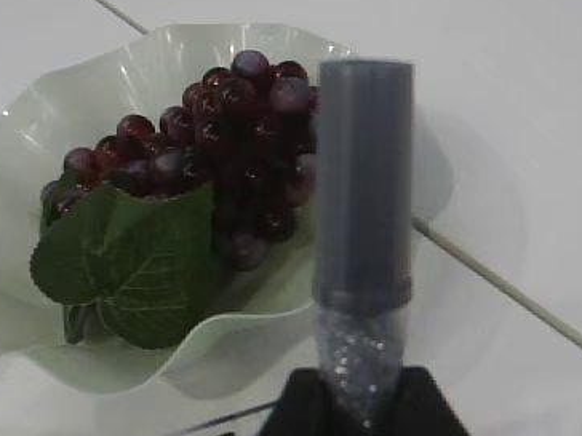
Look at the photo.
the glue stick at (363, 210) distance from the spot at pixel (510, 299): 23.5 cm
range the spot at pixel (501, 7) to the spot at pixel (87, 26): 29.0 cm
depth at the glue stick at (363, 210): 10.2 cm
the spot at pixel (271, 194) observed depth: 34.8 cm
